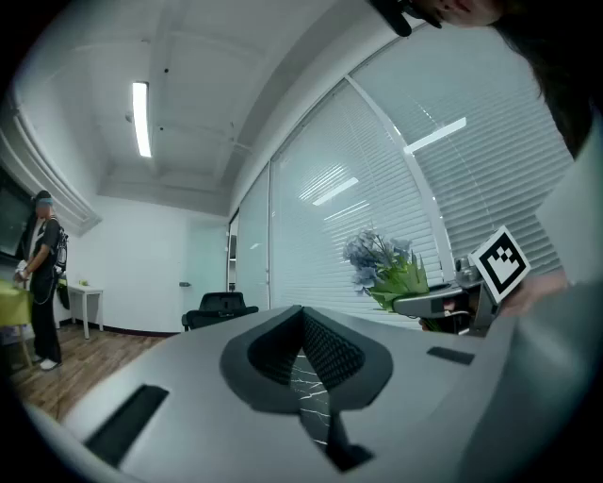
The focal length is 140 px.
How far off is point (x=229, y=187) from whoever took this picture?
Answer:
3152 mm
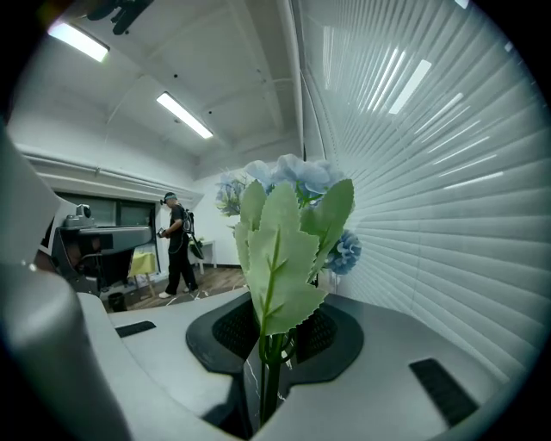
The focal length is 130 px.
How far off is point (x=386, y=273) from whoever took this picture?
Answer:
256 mm
